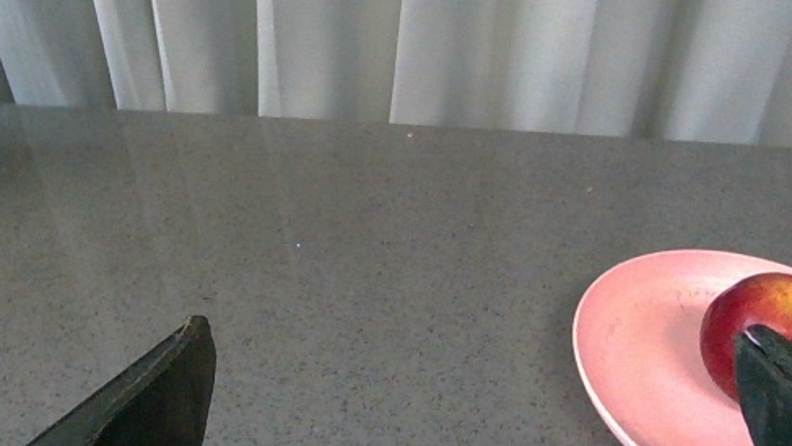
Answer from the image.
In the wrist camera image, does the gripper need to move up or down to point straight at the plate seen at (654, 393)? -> Down.
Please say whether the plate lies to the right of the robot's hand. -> Yep.
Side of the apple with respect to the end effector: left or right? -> Right.
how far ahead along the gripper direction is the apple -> 8.3 inches.
